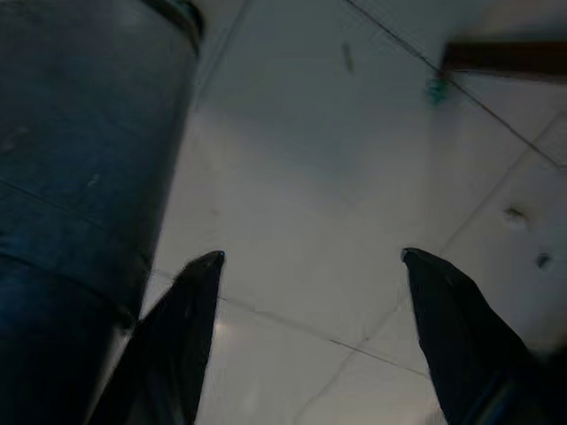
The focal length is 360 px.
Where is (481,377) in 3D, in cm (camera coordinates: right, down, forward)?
(3.8, 3.3, 6.9)

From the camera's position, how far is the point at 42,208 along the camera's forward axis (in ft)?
0.255

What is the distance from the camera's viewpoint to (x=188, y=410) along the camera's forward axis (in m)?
0.076

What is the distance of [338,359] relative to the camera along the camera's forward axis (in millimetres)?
907

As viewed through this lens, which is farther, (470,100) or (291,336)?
(291,336)

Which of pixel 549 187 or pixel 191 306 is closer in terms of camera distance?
pixel 191 306

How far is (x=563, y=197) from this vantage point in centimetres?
78.0

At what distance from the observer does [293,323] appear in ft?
2.705

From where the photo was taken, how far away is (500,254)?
81.4 cm

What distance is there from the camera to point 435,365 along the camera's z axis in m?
0.088

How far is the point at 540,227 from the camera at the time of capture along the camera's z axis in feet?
2.654

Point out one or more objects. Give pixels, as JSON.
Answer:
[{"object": "dark cylinder", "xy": [80, 150]}]

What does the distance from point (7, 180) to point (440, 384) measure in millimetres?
109

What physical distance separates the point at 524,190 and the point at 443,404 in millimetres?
828

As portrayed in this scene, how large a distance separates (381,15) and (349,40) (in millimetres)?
57

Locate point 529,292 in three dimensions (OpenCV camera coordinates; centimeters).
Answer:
(58.5, 20.0, 85.1)

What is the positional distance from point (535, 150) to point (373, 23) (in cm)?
42.9

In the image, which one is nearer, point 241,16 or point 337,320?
point 241,16
